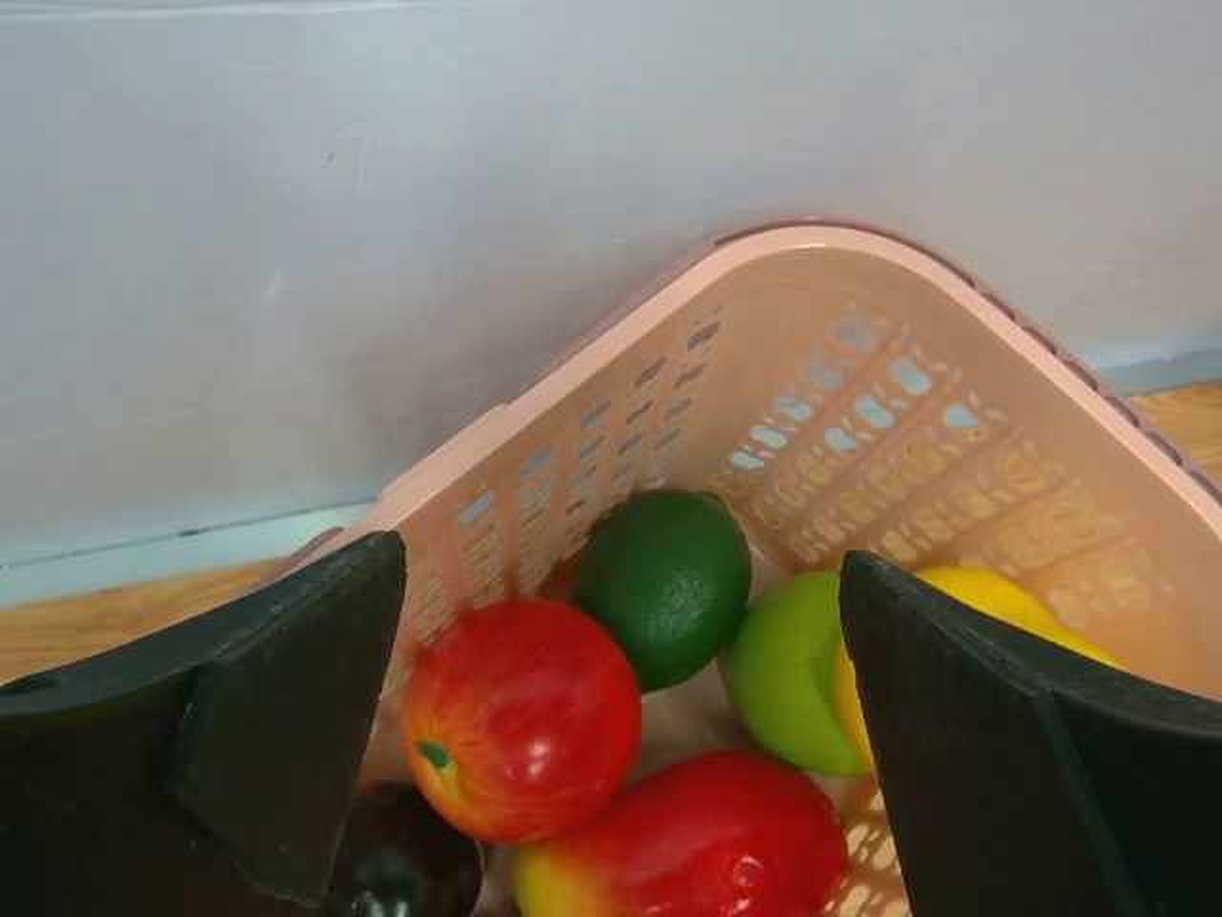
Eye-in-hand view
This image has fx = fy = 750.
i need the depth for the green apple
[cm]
27.4 centimeters.
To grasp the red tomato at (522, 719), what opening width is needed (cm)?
7.8 centimeters.
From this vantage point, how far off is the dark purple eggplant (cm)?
23.4 centimeters.
